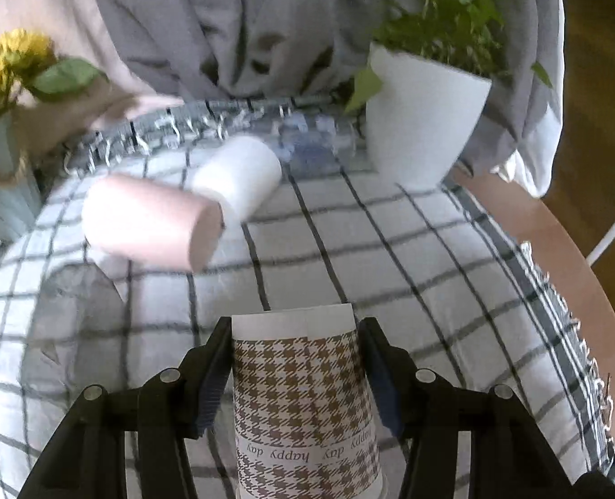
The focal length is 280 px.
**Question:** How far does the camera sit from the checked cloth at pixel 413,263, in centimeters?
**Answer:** 23.1

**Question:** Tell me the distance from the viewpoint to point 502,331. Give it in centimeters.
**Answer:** 18.8

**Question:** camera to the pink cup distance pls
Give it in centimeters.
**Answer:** 17.1

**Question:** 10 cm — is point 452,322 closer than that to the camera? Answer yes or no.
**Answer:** No.

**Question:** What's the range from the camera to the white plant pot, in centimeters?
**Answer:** 23.0

